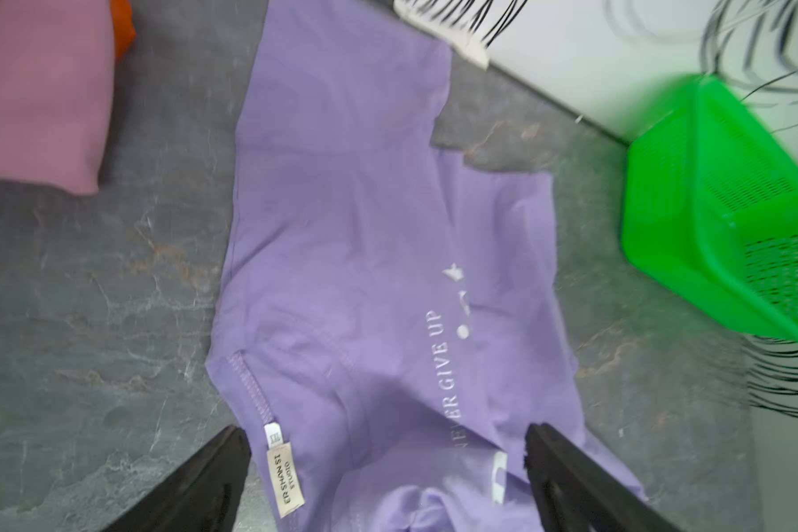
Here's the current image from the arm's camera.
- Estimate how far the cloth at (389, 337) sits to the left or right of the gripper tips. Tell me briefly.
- 0.4 cm right, approximately.
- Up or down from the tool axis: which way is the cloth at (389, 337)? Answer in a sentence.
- Go down.
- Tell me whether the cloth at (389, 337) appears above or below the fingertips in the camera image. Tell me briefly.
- In the camera image, the cloth at (389, 337) is above the fingertips.
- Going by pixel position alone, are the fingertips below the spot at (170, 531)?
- No.
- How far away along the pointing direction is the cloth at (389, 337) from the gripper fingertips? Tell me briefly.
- Something like 15.0 cm.
